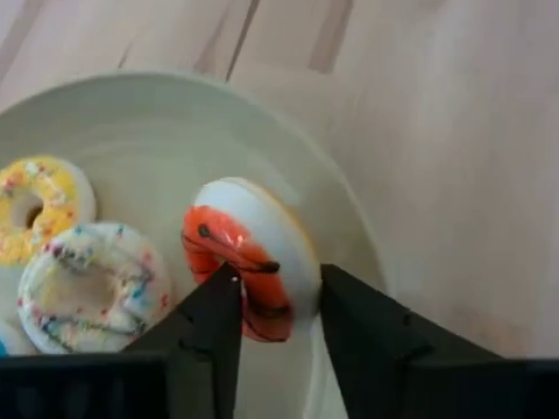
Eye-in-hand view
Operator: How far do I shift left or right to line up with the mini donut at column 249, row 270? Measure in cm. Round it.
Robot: With respect to the gripper tips, the lateral displacement of the mini donut at column 249, row 270 is 1 cm to the left.
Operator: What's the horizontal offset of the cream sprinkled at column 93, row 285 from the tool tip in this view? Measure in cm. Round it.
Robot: I need to move sideways to line up with the cream sprinkled at column 93, row 285, and the move is 6 cm to the left.
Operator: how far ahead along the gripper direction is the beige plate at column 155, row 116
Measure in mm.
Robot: For the fingertips to be even with the beige plate at column 155, row 116, the arm must advance 68 mm.
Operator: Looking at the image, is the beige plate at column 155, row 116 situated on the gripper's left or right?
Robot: To bring the tool in line with the beige plate at column 155, row 116, nudge it left.
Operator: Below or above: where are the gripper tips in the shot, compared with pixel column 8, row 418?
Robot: In the shot, the gripper tips are above pixel column 8, row 418.
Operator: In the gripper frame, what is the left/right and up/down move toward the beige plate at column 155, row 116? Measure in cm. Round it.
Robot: The sideways and vertical offset from the gripper's axis to the beige plate at column 155, row 116 is 5 cm to the left and 4 cm up.
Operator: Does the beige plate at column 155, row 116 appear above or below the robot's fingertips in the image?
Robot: In the image, the beige plate at column 155, row 116 is above the robot's fingertips.
